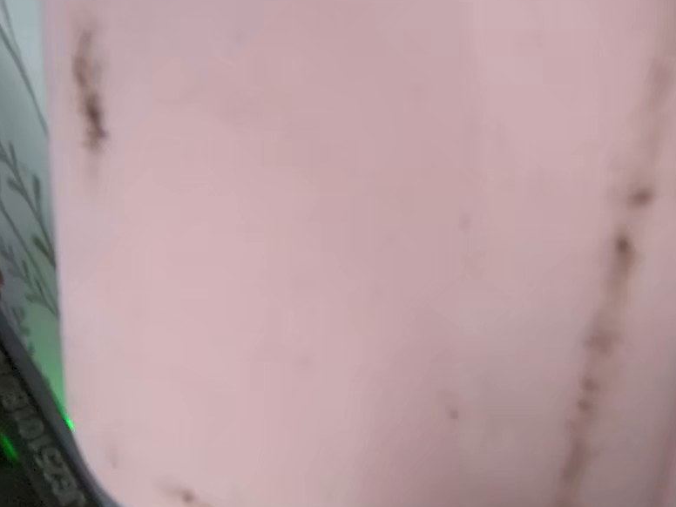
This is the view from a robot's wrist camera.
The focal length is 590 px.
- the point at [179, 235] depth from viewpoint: 79 millimetres
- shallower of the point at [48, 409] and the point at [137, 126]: the point at [137, 126]
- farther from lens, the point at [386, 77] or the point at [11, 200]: the point at [11, 200]
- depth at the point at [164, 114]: 77 millimetres
